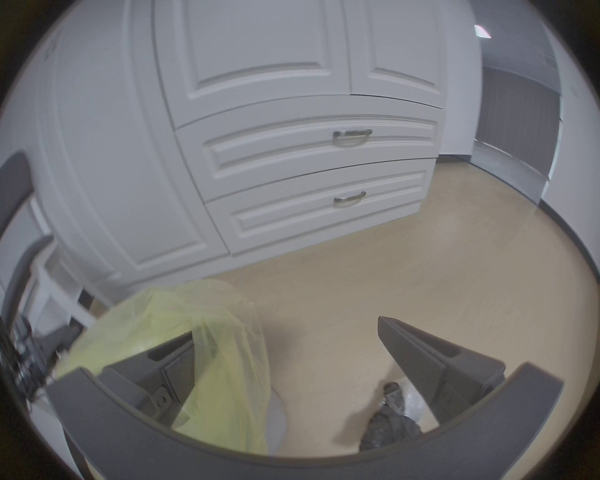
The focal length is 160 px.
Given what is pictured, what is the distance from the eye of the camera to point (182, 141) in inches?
10.25

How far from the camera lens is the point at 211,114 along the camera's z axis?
248mm

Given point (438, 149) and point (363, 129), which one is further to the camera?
point (438, 149)

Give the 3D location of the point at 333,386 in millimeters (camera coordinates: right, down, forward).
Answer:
(69, 301, 261)

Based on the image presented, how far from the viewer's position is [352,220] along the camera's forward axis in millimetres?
552

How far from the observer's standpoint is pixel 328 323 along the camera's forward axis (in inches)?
14.54

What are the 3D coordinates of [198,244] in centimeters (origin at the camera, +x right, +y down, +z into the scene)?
(-30.0, 1.1, 43.0)

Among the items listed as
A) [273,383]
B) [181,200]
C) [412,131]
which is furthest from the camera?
[412,131]

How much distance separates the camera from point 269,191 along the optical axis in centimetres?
39.6

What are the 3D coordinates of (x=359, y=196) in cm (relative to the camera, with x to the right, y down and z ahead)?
(18.0, -13.5, 46.6)

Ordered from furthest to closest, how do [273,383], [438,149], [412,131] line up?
1. [438,149]
2. [412,131]
3. [273,383]

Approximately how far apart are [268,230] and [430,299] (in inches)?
19.77

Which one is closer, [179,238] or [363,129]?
[363,129]

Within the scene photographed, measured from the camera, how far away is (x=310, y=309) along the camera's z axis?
1.327ft

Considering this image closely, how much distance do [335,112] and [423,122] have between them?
0.319 meters

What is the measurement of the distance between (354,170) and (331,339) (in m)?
0.441

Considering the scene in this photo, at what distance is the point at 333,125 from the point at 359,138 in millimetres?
81

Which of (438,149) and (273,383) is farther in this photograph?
(438,149)

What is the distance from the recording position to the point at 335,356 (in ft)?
1.012

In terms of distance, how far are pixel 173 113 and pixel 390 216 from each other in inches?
29.08

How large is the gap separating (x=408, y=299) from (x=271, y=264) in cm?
43.2

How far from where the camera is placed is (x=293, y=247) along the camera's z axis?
0.554 metres

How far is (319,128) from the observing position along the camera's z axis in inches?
12.85
